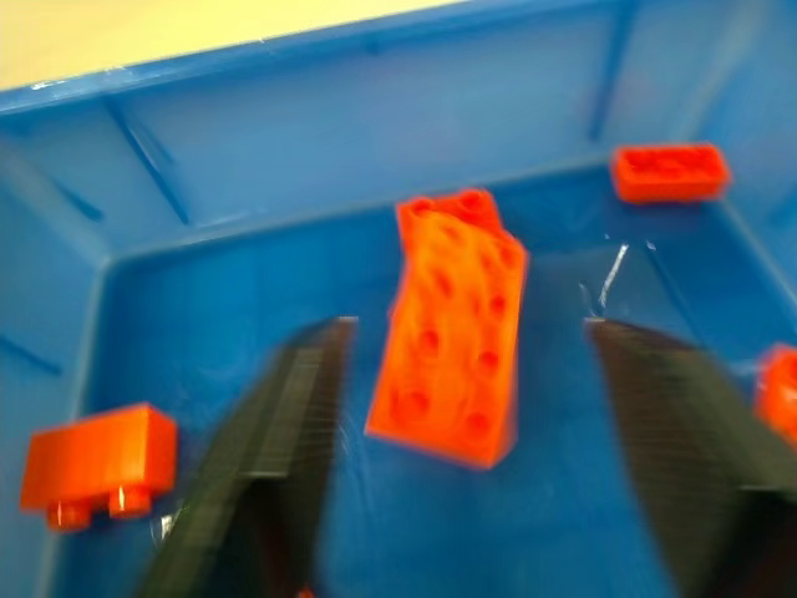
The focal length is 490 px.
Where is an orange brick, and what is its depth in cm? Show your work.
Location: (455, 338)
Edge pixels: (392, 323), (514, 352)
Apparent size = √((514 − 392)² + (352 − 323)²) = 125 px
Actual size ≈ 3.4 cm
Distance = focal length × actual size / apparent size = 490 × 3.4 / 125 = 13.3 cm
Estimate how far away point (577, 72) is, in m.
0.17
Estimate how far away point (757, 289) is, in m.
0.16
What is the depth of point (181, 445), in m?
0.15
